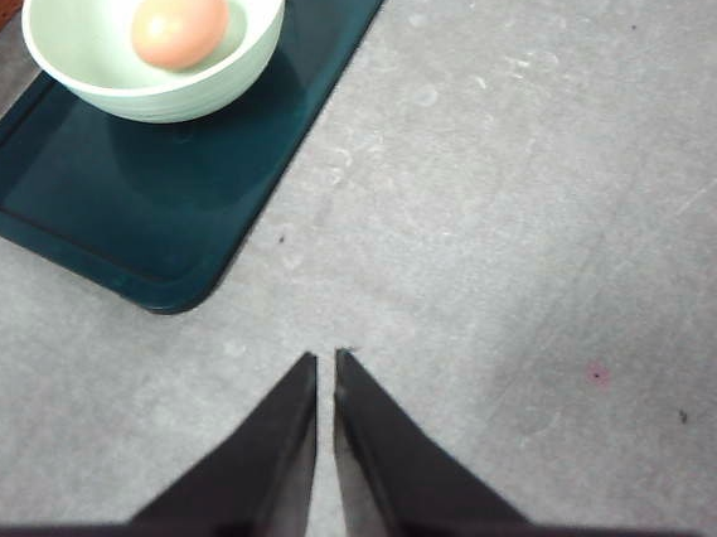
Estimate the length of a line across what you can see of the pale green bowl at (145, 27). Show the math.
Real span ~ 12.3 cm
Edge pixels: (23, 27), (280, 27)
Span in pixels = 280 - 23 = 257 px
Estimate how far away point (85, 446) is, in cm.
25.5
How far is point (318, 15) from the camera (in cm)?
34.8
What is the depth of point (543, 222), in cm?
28.4
